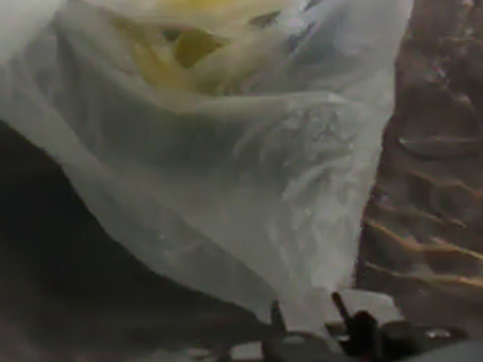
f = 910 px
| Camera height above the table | 40 cm |
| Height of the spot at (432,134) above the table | 0 cm |
